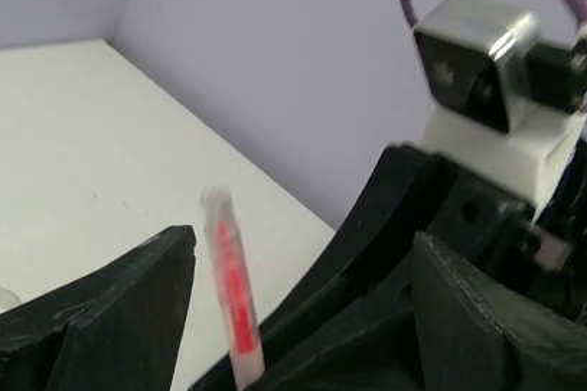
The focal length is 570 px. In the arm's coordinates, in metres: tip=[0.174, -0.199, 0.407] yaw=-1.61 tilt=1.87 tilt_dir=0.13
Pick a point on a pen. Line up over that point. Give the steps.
Pen: at (232, 305)
Spot straight below the gripper: (241, 327)
Offset right in the image ≈ -0.006 m
Offset up in the image ≈ -0.002 m
Image right, in the arm's axes = (cos(yaw), sin(yaw)) = (cos(-1.61), sin(-1.61)) = (-0.039, -0.999)
Image up, in the arm's axes = (-sin(yaw), cos(yaw)) = (0.999, -0.039)
Move = offset right × image right + offset up × image up = -0.006 × (-0.039, -0.999) + (-0.002) × (0.999, -0.039) = (-0.002, 0.006) m
New position = tip + move = (0.174, -0.199) + (-0.002, 0.006) = (0.172, -0.193) m
Length of the move = √((-0.002)² + 0.006²) = 0.006 m
Lined up to begin with (within 0.02 m)? 0.006 < 0.02, so yes
